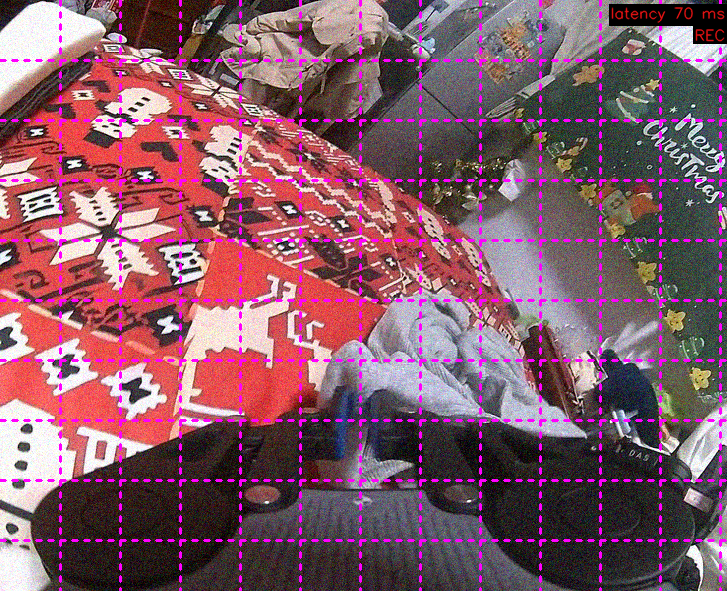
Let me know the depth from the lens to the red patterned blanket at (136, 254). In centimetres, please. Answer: Its depth is about 18.9 centimetres.
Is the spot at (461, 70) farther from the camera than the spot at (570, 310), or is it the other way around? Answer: The spot at (461, 70).
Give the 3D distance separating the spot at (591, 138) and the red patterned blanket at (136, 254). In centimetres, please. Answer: The distance is about 144.1 centimetres.
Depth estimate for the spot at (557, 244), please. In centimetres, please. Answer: Close to 119.6 centimetres.
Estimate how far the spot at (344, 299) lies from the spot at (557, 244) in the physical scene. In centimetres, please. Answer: The distance is about 122.9 centimetres.
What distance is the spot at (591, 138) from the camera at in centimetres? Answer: The depth is 95.1 centimetres.
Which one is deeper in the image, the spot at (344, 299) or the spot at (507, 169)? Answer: The spot at (507, 169), it's more distant.
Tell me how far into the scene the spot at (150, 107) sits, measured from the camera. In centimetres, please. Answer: It's about 26.3 centimetres away.
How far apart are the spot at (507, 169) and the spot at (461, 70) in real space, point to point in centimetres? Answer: I get 54.9 centimetres.
